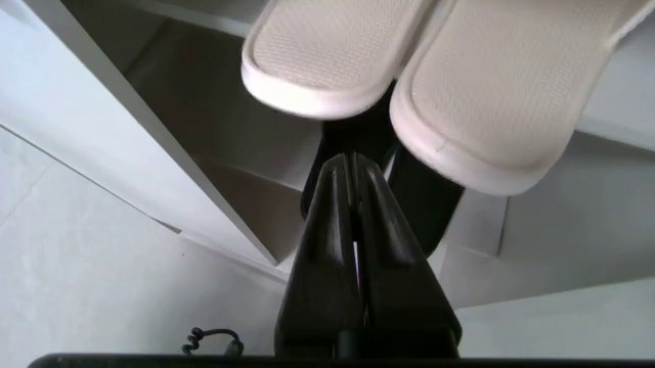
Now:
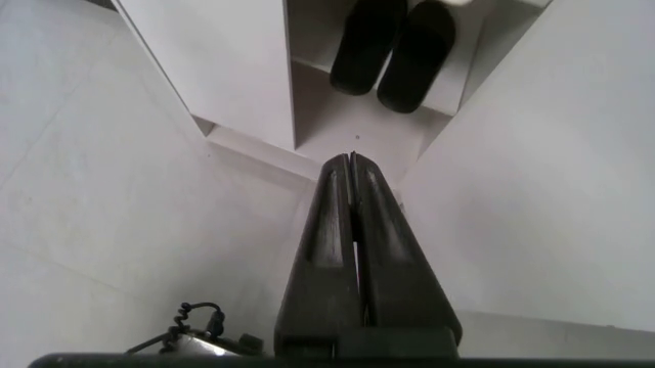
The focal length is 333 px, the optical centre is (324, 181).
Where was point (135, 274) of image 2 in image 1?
out of view
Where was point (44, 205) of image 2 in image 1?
out of view
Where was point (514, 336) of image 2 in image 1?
out of view
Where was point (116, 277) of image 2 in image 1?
out of view
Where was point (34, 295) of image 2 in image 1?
out of view
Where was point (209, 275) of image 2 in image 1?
out of view
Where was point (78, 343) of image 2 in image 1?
out of view
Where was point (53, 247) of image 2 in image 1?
out of view
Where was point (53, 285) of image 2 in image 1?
out of view
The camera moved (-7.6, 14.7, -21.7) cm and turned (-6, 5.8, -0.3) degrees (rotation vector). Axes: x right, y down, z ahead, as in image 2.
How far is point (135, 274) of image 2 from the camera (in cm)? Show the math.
Match in image 1: out of view, so can't triangulate
Estimated depth ≈ 87.6 cm
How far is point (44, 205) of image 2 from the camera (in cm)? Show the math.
Match in image 1: out of view, so can't triangulate
Estimated depth ≈ 92.6 cm
